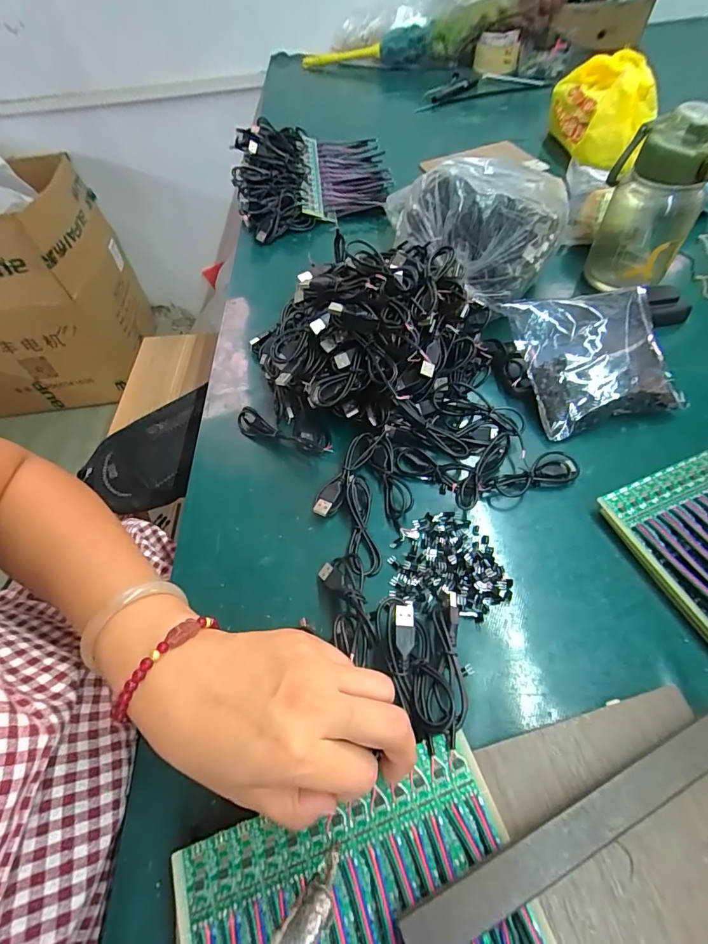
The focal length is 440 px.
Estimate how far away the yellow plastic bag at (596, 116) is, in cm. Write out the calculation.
Opposite edges: (605, 53), (605, 170)
Real size ≈ 17.6 cm
Size in pixels = 170 - 53 = 117 px
Distance = focal length * real size / size in pixels = 440 * 17.6 / 117 = 66.2 cm
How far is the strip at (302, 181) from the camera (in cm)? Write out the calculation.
Opposite edges: (232, 181), (391, 181)
Real size ≈ 24.1 cm
Size in pixels = 391 - 232 = 159 px
Distance = focal length * real size / size in pixels = 440 * 24.1 / 159 = 66.7 cm
